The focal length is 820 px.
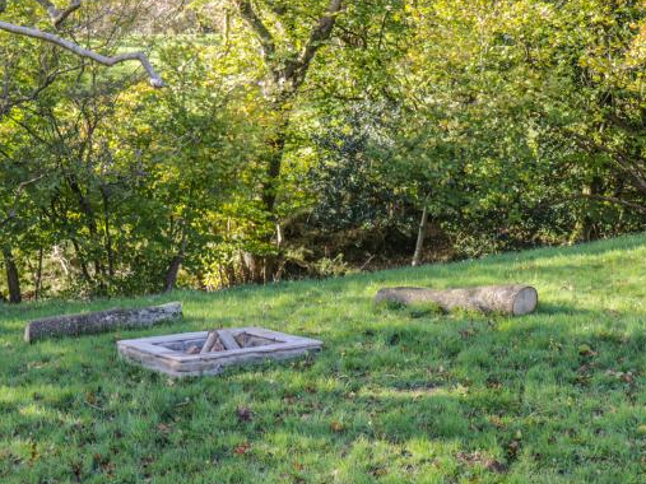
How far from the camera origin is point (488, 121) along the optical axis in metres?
18.8

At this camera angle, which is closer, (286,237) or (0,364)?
(0,364)

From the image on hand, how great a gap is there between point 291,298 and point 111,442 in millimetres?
5876

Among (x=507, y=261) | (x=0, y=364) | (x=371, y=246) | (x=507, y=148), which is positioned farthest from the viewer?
(x=371, y=246)

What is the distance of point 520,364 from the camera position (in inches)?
313

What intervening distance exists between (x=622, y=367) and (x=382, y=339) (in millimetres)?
2498

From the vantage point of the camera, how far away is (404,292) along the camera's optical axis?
427 inches

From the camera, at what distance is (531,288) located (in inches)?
390

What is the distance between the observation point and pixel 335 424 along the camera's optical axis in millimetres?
6580

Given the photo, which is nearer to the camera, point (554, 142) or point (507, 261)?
point (507, 261)

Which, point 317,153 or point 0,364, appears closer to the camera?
point 0,364

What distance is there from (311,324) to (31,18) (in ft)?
33.5

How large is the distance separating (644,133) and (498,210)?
384 centimetres

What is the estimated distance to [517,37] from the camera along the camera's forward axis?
1973cm

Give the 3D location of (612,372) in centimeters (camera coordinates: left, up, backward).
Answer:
(-260, -117, -754)

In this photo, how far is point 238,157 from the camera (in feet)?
51.5

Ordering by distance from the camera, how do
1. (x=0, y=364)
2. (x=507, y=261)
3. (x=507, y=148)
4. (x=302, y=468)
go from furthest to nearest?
1. (x=507, y=148)
2. (x=507, y=261)
3. (x=0, y=364)
4. (x=302, y=468)

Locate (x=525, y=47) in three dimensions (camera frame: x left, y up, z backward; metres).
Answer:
(-4.81, 4.62, -19.79)

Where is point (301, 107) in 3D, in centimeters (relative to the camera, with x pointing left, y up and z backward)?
(57, 349, -2131)

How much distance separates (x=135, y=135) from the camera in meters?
15.7

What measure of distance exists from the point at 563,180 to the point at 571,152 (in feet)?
2.67

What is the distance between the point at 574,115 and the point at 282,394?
13.9 meters

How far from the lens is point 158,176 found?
15620 millimetres
